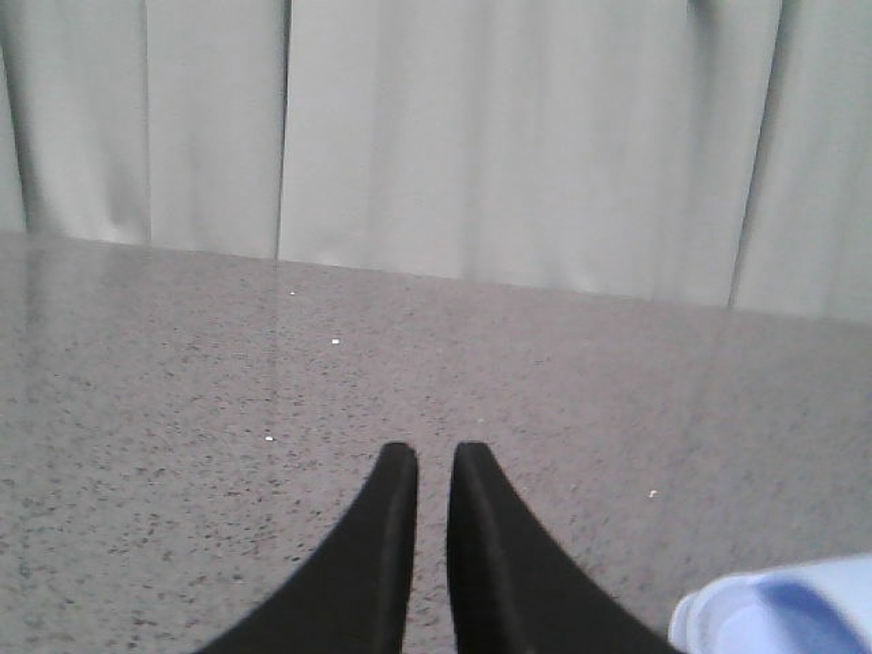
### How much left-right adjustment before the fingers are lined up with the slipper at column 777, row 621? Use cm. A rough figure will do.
12 centimetres to the right

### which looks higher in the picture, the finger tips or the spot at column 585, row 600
the finger tips

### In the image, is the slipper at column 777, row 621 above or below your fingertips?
below

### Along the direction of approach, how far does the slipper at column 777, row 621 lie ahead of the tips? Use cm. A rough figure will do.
8 centimetres

